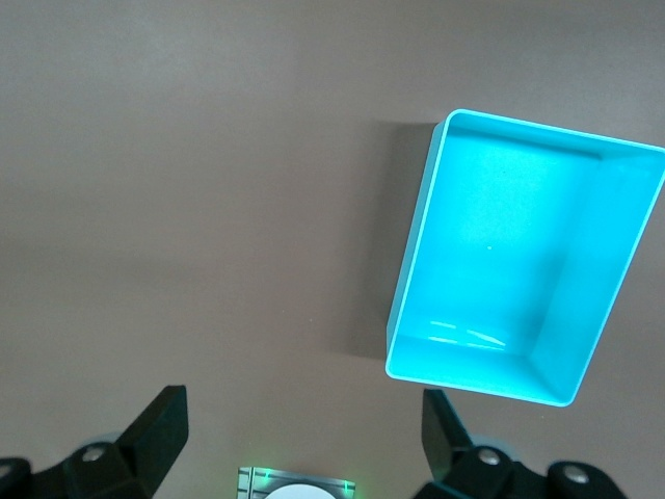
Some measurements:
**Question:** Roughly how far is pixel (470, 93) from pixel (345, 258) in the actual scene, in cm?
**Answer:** Around 26.3 cm

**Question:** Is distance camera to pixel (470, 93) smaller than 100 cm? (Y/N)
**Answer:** Y

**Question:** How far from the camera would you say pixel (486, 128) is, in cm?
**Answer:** Around 46.9 cm

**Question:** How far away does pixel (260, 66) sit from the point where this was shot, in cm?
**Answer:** Around 49.2 cm

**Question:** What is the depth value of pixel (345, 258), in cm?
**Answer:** Around 55.7 cm

